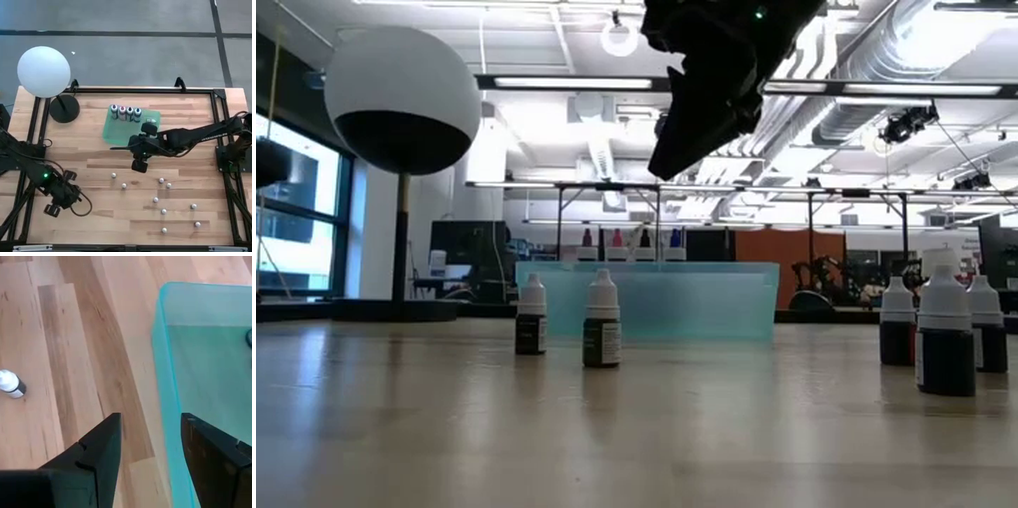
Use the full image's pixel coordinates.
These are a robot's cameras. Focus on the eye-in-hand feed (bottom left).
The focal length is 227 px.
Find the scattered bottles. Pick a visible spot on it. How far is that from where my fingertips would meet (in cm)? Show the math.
Where the fingertips would meet: pixel (152, 420), depth ≈ 10.9 cm
Scattered bottles: pixel (10, 383), depth ≈ 20.3 cm
Forward = object depth - fingertip depth = 20.3 - 10.9 = 9.4 cm
Right of the fingertips ≈ -11.9 cm
Down from the fingertips ≈ -1.7 cm
Distance = √(forward² + right² + down²) = √(9.4² + (-11.9)² + (-1.7)²) = 15.3 cm
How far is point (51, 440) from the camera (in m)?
0.226
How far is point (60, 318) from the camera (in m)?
0.270
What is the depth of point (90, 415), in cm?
24.0
